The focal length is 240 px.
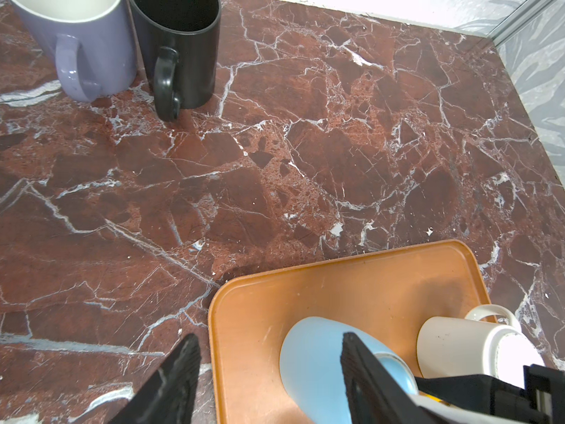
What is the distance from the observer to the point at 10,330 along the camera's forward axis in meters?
0.184

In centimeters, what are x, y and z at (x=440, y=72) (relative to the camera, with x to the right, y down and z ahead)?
(31.4, -26.0, 49.0)

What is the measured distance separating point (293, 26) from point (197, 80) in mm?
228

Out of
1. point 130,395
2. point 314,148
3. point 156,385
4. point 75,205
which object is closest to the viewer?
point 156,385

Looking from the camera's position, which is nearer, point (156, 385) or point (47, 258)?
point (156, 385)

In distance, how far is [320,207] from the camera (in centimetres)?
31.5

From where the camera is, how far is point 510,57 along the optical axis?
633 millimetres

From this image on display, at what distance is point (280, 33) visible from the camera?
1.229ft

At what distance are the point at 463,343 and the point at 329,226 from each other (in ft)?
0.581

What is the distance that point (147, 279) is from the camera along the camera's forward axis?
0.744 feet

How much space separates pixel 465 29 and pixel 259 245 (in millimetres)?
731

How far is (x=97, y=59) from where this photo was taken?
0.706ft

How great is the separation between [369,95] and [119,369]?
1.534ft

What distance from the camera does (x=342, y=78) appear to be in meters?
0.393

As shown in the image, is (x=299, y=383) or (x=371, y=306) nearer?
(x=299, y=383)

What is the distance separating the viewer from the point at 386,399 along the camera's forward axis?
63 millimetres

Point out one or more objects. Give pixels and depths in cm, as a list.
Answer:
- blue mug (311, 366): 19.3 cm

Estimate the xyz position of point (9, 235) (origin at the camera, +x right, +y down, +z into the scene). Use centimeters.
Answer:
(-24.3, 2.0, 19.9)
